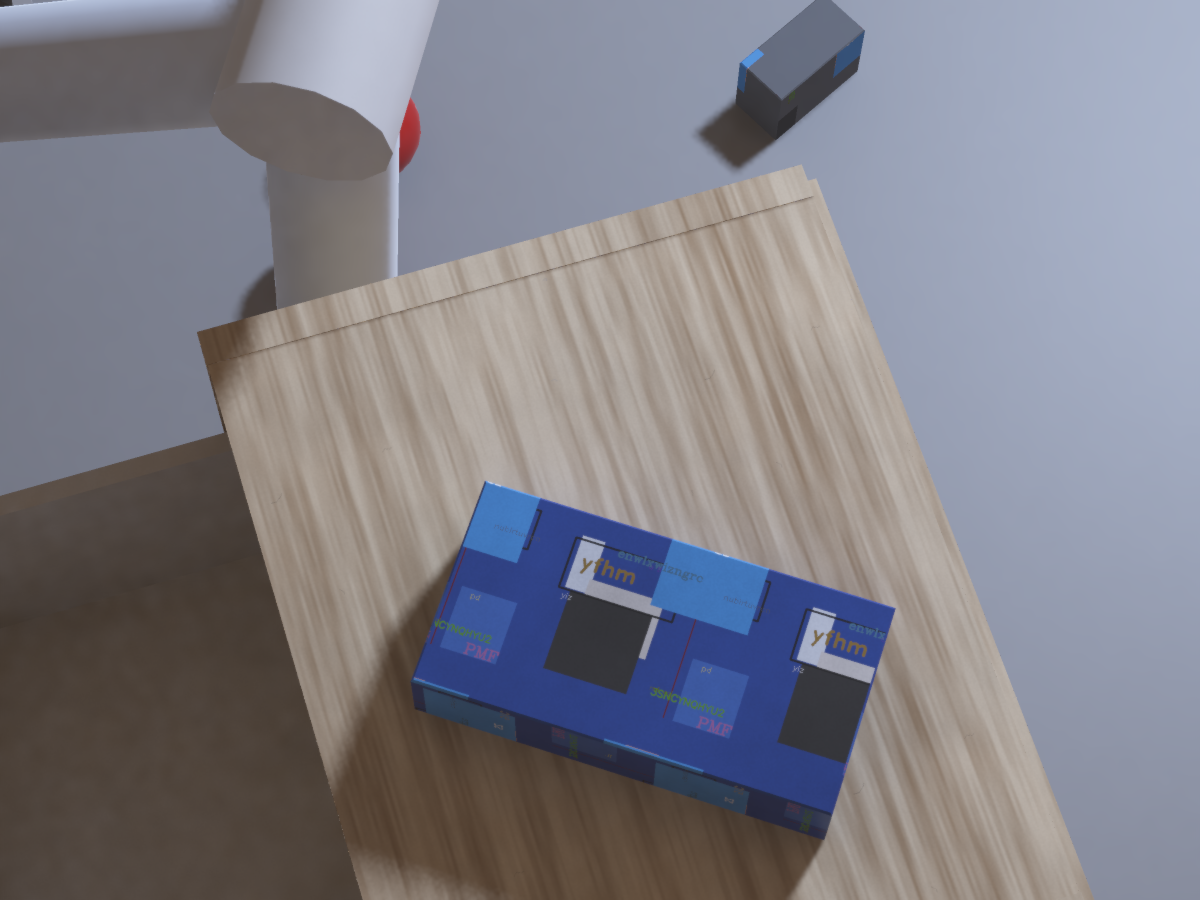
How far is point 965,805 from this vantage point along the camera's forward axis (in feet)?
3.423

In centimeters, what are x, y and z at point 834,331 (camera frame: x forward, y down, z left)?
(111.3, -4.5, -8.9)

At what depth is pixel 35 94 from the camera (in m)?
1.126

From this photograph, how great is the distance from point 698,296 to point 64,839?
13.53 inches

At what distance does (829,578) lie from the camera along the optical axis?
107.5 cm

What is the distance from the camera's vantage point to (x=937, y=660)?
106.4 centimetres

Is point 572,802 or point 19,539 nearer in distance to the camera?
point 572,802

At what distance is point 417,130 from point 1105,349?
45.1cm

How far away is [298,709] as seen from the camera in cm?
121.9

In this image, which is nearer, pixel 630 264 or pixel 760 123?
pixel 630 264

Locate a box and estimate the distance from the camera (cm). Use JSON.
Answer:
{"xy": [652, 659], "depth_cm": 102.7}

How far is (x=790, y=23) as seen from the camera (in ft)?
6.116

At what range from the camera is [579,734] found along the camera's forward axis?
3.337 feet

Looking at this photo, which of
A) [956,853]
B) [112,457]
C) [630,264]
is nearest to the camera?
[956,853]

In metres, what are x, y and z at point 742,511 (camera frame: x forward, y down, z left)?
(1.085, 0.023, -0.052)

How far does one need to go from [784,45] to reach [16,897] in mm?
873

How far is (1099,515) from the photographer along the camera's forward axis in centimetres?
179.6

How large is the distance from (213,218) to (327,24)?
829mm
